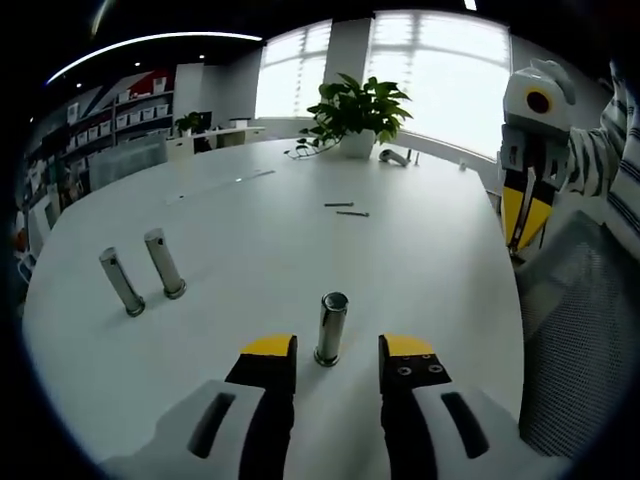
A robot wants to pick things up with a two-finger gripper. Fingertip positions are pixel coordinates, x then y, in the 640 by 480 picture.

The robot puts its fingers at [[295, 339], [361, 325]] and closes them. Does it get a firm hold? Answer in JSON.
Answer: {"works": true}

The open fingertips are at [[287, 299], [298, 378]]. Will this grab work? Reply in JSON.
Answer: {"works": false, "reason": "slips"}

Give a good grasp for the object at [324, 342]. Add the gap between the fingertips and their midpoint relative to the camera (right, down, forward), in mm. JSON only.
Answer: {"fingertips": [[299, 327], [359, 337]], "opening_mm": 37, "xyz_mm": [-3, 53, 119]}

